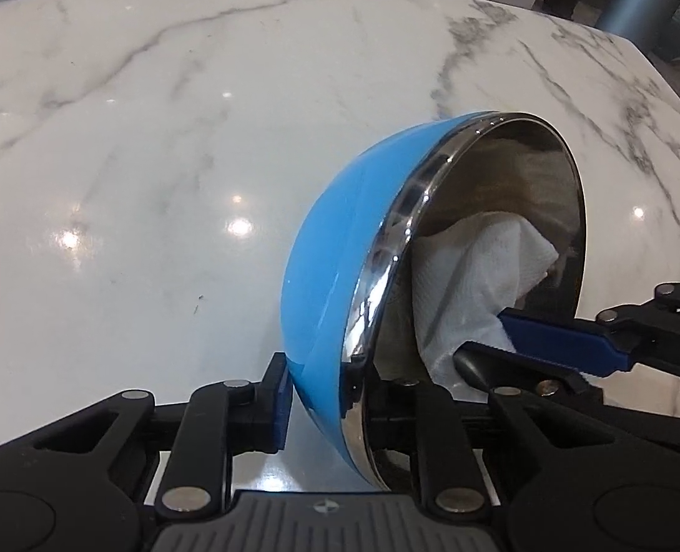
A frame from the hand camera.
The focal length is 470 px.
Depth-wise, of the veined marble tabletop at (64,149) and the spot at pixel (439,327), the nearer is the spot at pixel (439,327).
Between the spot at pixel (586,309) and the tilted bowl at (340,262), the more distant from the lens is the spot at pixel (586,309).
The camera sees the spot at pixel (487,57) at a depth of 357 millimetres.
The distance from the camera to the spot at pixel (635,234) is 287 millimetres.
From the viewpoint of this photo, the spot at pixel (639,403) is 219 millimetres away.
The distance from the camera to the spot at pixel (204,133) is 248 millimetres.
